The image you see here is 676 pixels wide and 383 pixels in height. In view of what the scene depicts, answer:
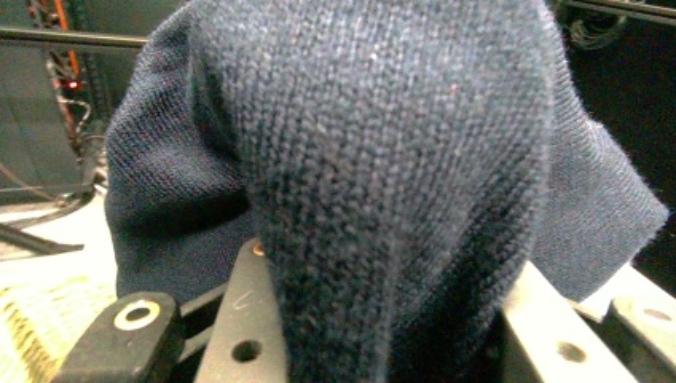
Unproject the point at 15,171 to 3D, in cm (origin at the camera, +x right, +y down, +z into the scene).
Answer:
(-117.4, -7.4, 124.8)

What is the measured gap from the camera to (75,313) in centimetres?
31.1

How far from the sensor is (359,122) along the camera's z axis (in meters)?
0.054

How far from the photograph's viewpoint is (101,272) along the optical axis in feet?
1.002

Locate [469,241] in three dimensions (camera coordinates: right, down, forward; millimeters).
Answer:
(24, 9, 64)

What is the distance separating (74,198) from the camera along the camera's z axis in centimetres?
138.2

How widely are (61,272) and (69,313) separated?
0.042 m

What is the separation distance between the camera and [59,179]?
4.363ft

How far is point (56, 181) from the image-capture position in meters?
1.328

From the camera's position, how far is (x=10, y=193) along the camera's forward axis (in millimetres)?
1273

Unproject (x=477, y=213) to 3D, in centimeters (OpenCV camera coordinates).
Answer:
(2.5, 0.4, 6.3)

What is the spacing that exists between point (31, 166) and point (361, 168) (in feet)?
5.452

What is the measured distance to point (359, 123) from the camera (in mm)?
54

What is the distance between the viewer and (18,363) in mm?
287

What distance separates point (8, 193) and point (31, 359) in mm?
1361
